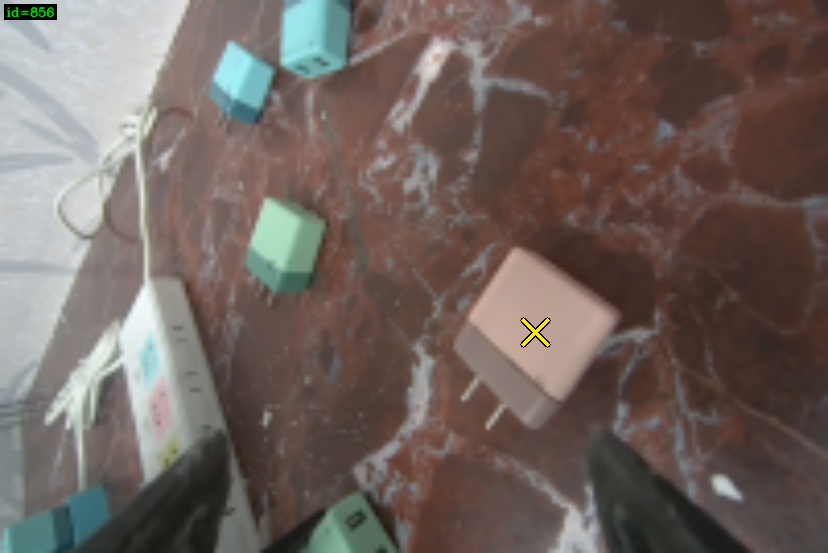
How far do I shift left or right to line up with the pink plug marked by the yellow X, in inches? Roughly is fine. right by 2
